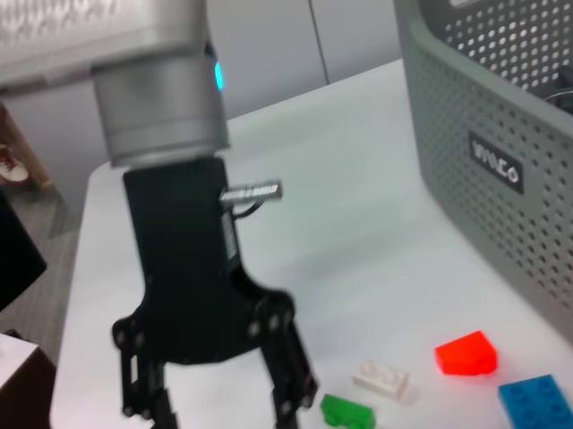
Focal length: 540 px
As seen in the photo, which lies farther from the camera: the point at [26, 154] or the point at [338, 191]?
Comparing the point at [338, 191] and the point at [26, 154], the more distant object is the point at [26, 154].

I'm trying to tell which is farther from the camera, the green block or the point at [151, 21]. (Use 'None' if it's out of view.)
Between the point at [151, 21] and the green block, the one that lies farther from the camera is the green block.

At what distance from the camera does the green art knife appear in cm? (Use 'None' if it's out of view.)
None

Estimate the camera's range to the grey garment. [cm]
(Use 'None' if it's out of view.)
None

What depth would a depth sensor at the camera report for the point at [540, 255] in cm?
In this image, the depth of the point at [540, 255] is roughly 31.0 cm.

